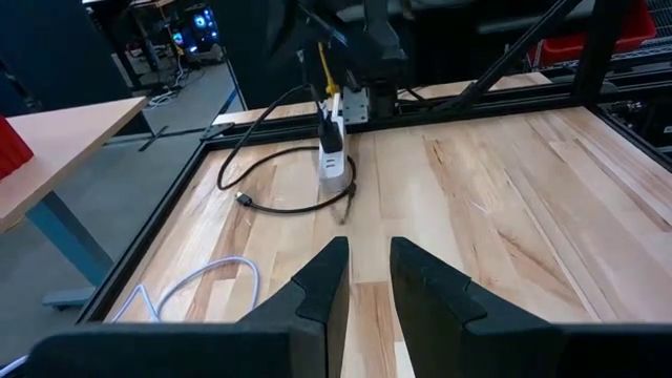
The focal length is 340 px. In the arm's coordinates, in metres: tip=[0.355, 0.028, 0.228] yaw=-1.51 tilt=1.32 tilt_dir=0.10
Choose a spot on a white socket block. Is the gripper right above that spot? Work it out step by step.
White socket block: pixel (335, 163)
Spot straight below the gripper: below the picture
Error right in the picture ≈ -0.046 m
Error up in the picture ≈ 0.382 m
Picture right, in the arm's axes = (cos(yaw), sin(yaw)) = (cos(-1.51), sin(-1.51)) = (0.061, -0.998)
Picture up, in the arm's axes = (-sin(yaw), cos(yaw)) = (0.998, 0.061)
Move = error right × picture right + error up × picture up = -0.046 × (0.061, -0.998) + 0.382 × (0.998, 0.061) = (0.378, 0.069) m
Target = tip + move = (0.355, 0.028) + (0.378, 0.069) = (0.733, 0.097) m
Distance to move = √(0.378² + 0.069²) = 0.384 m
Lined up (within 0.02 m)? 0.384 ≥ 0.02, so no
